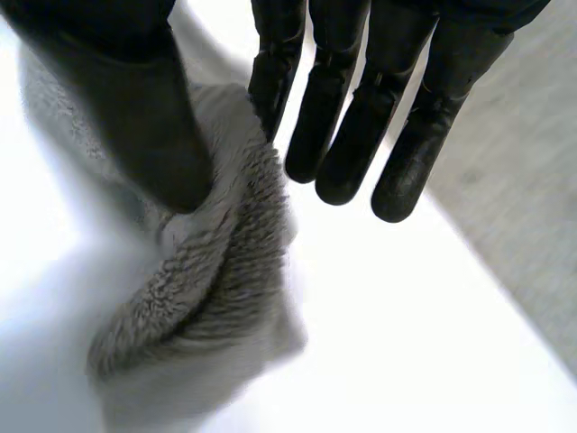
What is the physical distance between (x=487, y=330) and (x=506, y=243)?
20.8 centimetres

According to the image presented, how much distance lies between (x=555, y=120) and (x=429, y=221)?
232mm

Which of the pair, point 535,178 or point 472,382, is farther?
point 535,178

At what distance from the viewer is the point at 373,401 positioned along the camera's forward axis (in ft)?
0.77

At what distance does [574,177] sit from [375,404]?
49.0 centimetres

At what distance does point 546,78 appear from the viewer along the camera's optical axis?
519mm

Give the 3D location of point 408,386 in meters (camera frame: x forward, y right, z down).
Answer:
(0.265, 0.093, 0.130)

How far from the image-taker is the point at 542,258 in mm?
546

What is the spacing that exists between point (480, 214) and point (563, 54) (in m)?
0.26

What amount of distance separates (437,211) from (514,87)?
222 mm

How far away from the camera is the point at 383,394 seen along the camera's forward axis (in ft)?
0.80

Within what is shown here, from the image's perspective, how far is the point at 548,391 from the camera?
44.5 centimetres

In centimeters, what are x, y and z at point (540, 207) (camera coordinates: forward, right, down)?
(54.0, 39.2, -0.9)

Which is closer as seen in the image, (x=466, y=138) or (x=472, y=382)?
(x=472, y=382)

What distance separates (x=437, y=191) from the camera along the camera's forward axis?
0.63 meters

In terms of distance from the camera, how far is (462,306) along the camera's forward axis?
42.4 cm

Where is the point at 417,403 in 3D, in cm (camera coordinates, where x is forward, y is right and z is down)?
(26.0, 9.8, 14.0)

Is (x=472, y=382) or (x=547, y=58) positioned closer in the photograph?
(x=472, y=382)

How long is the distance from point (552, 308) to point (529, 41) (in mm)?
408

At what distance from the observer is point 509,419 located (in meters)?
0.34

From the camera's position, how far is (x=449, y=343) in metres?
0.34
